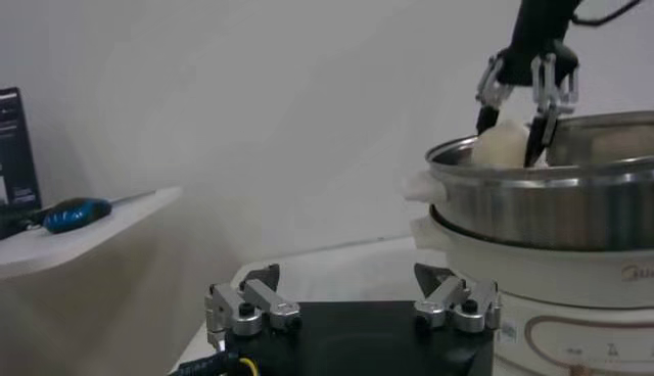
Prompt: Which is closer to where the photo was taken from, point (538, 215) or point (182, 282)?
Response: Point (538, 215).

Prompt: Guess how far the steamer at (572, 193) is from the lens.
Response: 26.8 cm.

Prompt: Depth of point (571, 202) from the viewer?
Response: 27.0 cm.

